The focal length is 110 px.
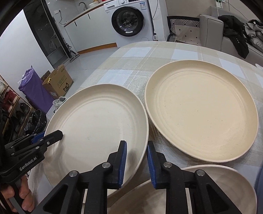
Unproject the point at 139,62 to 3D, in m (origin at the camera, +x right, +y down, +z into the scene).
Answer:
(0.019, -0.112, 0.261)

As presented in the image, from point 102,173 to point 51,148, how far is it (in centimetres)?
17.2

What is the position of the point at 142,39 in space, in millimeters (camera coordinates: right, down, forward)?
(169, -1067, 1482)

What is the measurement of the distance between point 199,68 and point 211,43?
5.560 feet

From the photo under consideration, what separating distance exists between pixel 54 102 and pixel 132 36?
1.45m

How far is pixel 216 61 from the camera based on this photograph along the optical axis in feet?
0.70

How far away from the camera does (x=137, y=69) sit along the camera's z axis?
0.24 meters

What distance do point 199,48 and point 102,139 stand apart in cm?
38.3

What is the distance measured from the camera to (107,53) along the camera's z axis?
1.74 meters

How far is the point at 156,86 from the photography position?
18.6 centimetres

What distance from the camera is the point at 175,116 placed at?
14.8 cm

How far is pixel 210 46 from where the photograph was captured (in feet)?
3.85

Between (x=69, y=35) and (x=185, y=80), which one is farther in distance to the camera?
(x=69, y=35)

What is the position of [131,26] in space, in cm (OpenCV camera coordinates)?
(-0.9, -125.9, 137.0)

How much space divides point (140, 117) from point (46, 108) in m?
1.52

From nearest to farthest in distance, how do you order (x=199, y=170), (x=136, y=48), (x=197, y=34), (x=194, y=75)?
(x=199, y=170) → (x=194, y=75) → (x=136, y=48) → (x=197, y=34)

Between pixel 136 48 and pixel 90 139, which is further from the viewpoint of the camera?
pixel 136 48

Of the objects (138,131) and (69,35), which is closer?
(138,131)

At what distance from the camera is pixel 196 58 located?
0.23 metres

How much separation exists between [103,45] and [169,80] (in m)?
2.23

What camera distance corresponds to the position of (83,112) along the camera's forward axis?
0.678ft

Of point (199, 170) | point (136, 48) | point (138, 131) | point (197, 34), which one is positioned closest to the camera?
point (199, 170)

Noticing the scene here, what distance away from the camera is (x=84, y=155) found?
15.0 centimetres
